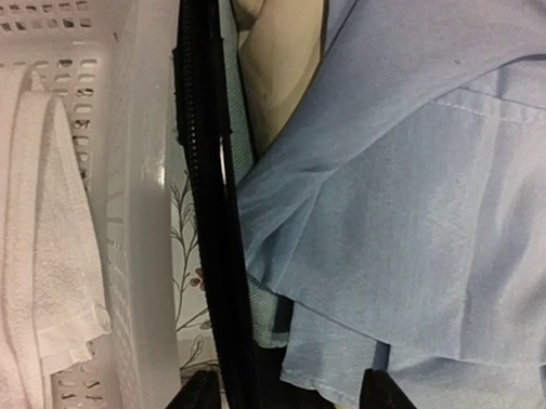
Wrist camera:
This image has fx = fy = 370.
Would a small pan to the right move the white perforated plastic basket at (88, 13) closer to the edge of the picture? Return JSON. -> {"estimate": "yes"}
Would you need to subtract from the white perforated plastic basket at (88, 13)'s x-coordinate to reach the centre's x? Return JSON. -> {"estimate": "no"}
Is it false that the white towel at (25, 287) sits left of the photo's centre? Return JSON. -> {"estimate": "no"}
